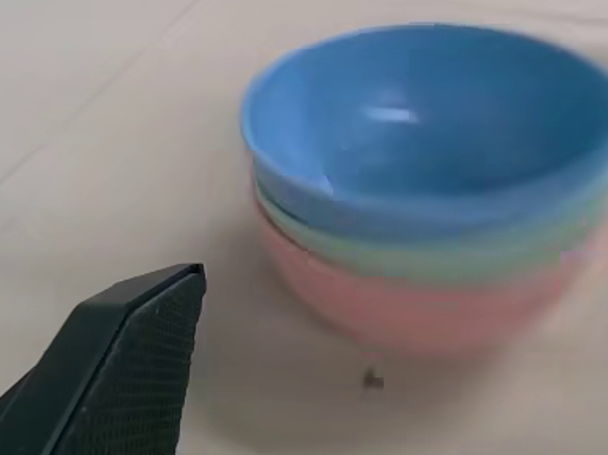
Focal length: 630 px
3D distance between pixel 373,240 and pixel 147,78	29 centimeters
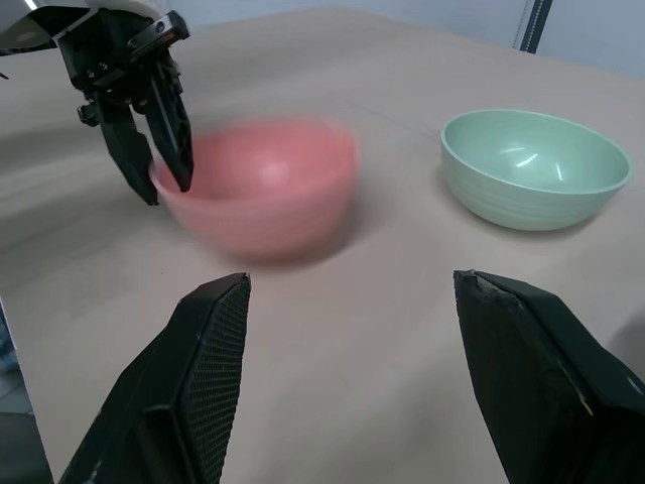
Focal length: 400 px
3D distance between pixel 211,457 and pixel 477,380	6 centimeters
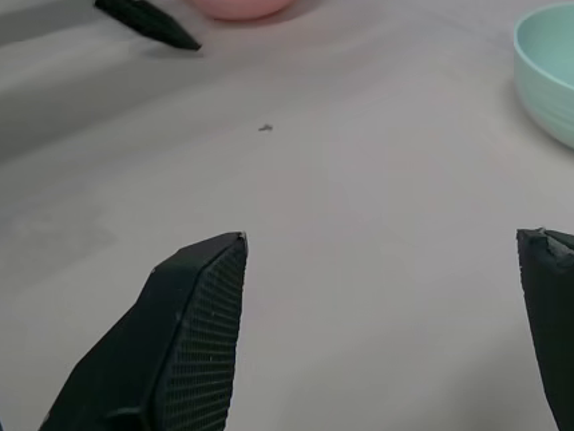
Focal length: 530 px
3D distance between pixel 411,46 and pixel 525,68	15 centimeters
